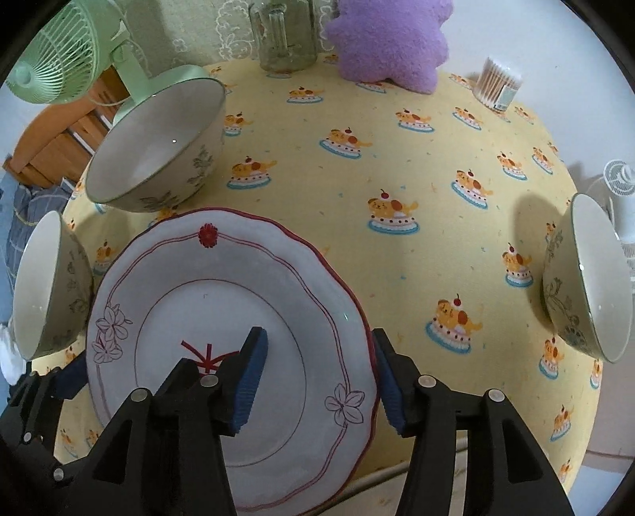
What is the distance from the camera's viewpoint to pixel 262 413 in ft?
0.371

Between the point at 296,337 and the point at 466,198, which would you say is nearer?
the point at 296,337

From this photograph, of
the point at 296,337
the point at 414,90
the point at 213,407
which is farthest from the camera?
the point at 414,90

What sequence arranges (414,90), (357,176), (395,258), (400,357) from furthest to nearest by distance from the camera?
(414,90) > (357,176) > (395,258) > (400,357)

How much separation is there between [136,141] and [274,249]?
0.177 meters

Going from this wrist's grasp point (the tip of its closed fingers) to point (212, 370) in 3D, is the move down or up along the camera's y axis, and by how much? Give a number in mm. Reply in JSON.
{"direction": "down", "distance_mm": 20}

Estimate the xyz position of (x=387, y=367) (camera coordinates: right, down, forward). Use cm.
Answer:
(2.7, 3.6, 8.5)

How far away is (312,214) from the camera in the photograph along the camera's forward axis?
6.55 inches

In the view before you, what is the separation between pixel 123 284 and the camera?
0.115 meters

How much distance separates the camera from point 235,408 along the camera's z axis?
6.5cm

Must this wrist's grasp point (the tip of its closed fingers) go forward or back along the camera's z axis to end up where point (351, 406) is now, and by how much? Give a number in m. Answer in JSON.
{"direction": "back", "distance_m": 0.037}

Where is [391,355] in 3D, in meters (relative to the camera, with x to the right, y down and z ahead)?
(0.030, 0.033, 0.089)

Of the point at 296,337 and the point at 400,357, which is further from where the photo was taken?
the point at 296,337

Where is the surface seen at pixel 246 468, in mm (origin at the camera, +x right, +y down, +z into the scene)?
(-38, 109, 99)

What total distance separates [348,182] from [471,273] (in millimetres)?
112

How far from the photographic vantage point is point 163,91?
0.454 ft

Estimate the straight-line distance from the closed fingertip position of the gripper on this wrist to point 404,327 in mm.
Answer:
54

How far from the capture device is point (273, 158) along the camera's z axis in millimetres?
184

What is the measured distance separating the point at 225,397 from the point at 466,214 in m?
0.194

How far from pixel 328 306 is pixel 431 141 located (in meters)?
0.188

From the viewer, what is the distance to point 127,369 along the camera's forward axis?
0.114 meters

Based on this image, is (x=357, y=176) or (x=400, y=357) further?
(x=357, y=176)

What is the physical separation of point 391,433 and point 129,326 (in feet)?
0.577

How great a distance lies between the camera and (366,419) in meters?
0.088

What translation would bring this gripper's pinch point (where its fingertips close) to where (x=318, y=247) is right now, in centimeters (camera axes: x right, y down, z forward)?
(0.1, -5.3, 2.9)

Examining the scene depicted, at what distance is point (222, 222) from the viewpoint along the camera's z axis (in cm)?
11.5
